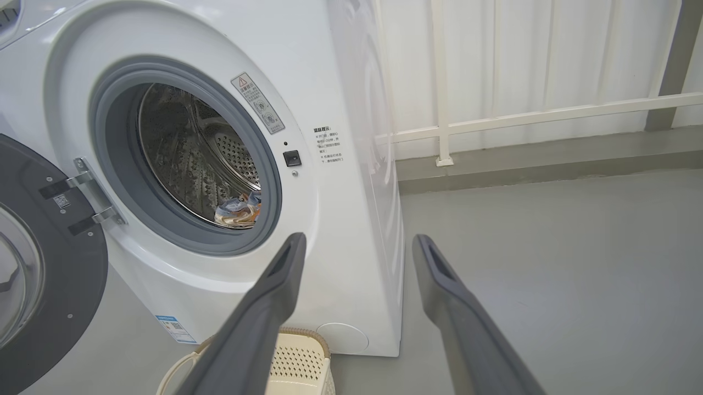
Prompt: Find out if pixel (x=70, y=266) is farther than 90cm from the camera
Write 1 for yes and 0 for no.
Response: 0

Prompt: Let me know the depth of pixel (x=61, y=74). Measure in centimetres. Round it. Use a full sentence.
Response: The depth of pixel (x=61, y=74) is 36cm.

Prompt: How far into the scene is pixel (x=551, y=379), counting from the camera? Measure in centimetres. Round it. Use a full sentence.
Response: The z-distance from the camera to pixel (x=551, y=379) is 44cm.

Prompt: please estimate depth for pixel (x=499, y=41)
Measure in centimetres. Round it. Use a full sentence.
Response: From the viewpoint of this photo, pixel (x=499, y=41) is 91cm away.

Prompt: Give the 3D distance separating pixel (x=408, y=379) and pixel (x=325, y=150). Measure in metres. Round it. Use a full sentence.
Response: The distance from pixel (x=408, y=379) to pixel (x=325, y=150) is 0.46m.

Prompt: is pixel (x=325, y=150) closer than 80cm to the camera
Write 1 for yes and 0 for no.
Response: 1

